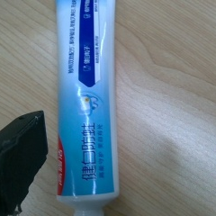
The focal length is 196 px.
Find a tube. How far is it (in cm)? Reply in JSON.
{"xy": [88, 111], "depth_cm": 12.0}
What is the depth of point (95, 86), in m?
0.127
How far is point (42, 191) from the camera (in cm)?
14.1
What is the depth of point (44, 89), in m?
0.161
